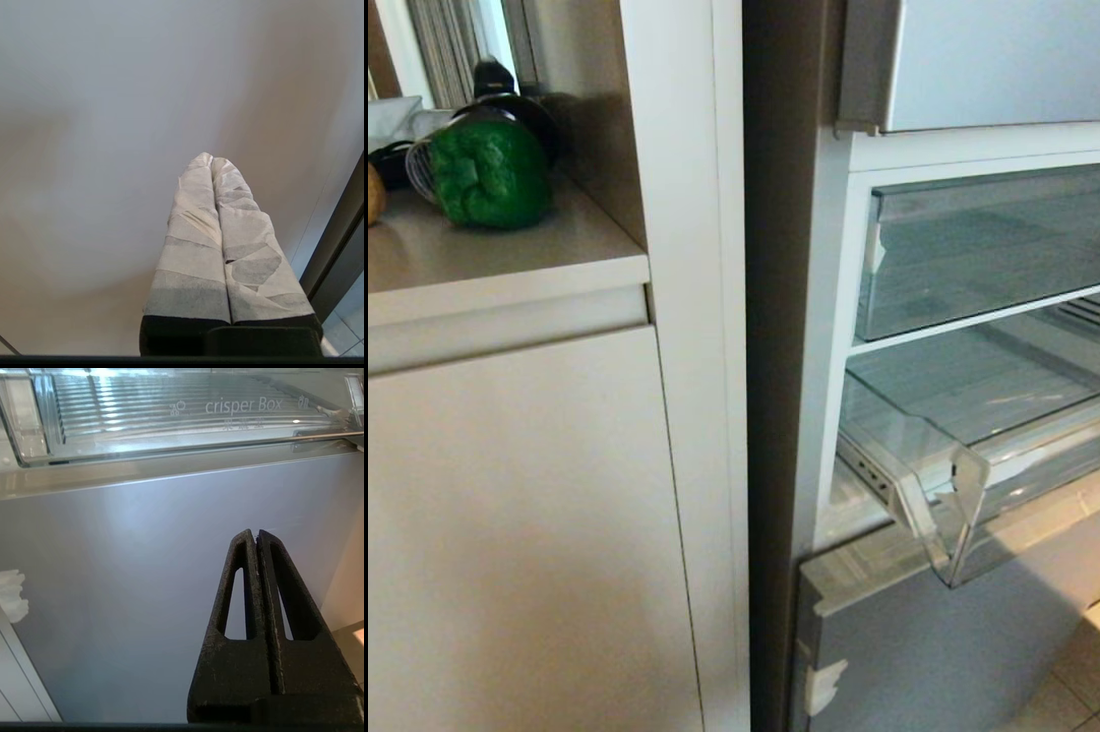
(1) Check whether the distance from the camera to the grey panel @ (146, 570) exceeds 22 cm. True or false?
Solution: true
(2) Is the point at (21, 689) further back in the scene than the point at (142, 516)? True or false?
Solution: true
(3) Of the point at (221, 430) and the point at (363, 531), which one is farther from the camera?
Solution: the point at (363, 531)
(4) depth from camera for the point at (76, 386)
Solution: 40.7 cm
